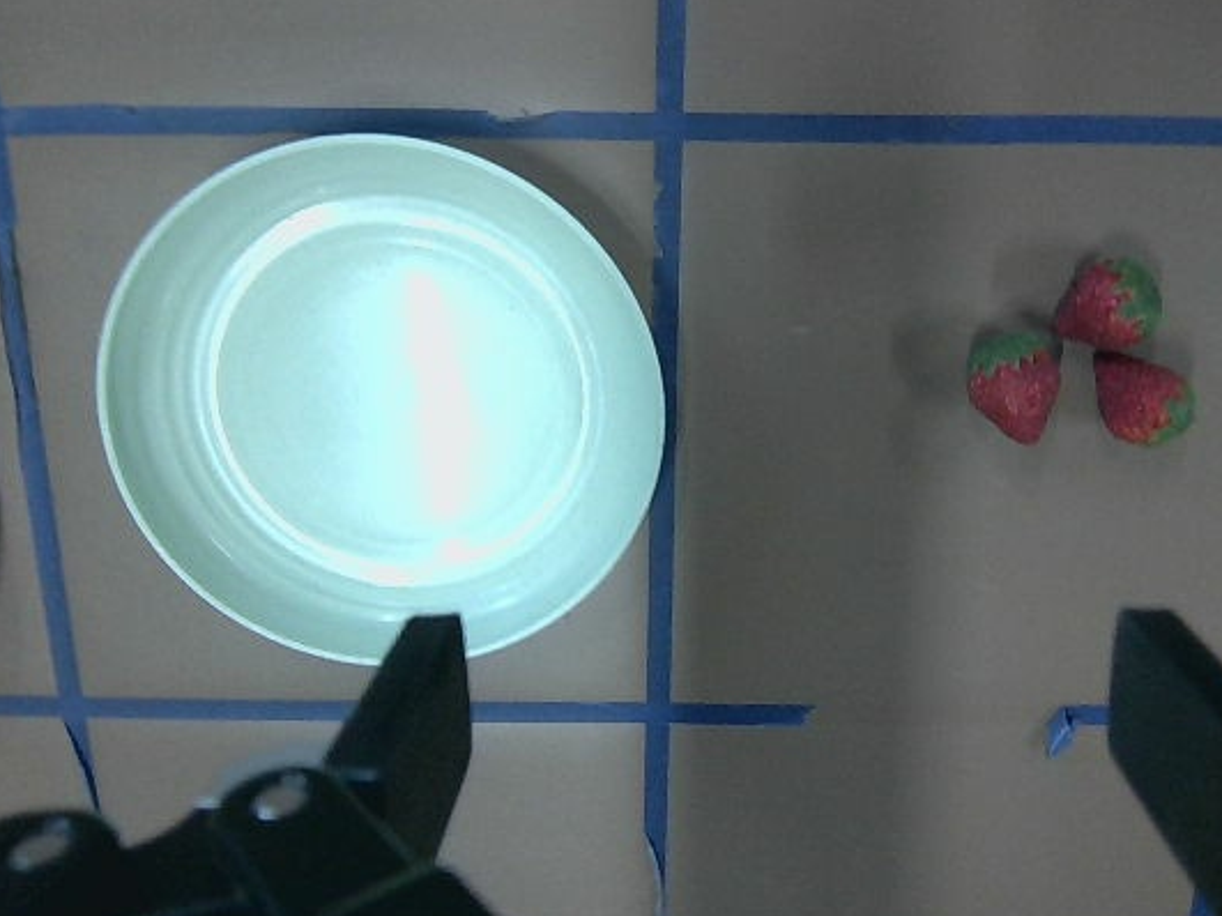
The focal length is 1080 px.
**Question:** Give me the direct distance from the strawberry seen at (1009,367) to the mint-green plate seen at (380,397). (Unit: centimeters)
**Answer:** approx 22.7 cm

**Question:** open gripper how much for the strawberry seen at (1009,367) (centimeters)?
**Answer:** Maybe 3.1 cm.

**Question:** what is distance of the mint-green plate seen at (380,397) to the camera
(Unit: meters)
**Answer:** Close to 0.397 m.

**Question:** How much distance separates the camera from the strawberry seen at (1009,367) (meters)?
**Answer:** Somewhere near 0.376 m.

